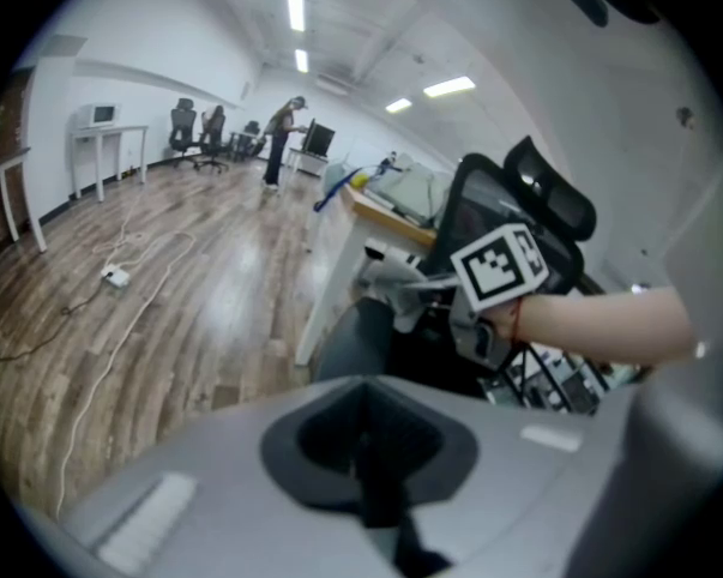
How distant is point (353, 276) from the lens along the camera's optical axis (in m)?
1.590

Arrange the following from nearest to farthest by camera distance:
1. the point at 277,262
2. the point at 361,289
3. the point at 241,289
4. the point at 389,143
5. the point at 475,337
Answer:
the point at 475,337
the point at 241,289
the point at 277,262
the point at 361,289
the point at 389,143

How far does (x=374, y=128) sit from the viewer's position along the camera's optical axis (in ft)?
13.041

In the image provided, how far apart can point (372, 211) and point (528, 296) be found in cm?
31.6

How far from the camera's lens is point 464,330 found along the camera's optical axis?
199 mm

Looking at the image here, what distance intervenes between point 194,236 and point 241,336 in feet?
3.313

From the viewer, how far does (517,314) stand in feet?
0.560

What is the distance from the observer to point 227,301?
85.1 cm

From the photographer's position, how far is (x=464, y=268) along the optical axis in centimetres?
17.6

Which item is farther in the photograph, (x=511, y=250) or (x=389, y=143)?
(x=389, y=143)

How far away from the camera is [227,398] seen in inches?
21.10

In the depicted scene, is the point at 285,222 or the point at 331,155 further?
the point at 331,155

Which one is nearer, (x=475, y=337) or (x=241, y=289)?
(x=475, y=337)

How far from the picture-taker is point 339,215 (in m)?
2.829

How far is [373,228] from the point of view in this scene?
0.407m

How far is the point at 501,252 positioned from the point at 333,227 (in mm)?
2356

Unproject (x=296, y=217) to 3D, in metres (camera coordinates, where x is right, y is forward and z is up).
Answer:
(-0.807, 2.087, 0.892)

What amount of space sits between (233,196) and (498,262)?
2721mm

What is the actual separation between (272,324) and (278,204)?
1991mm

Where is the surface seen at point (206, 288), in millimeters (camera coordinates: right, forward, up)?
(-878, 839, 2)

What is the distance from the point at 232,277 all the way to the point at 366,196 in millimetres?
989

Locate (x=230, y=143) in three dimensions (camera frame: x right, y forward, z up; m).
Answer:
(-3.030, 2.926, 3.389)

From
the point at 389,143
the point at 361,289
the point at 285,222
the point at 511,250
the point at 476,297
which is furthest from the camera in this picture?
the point at 389,143
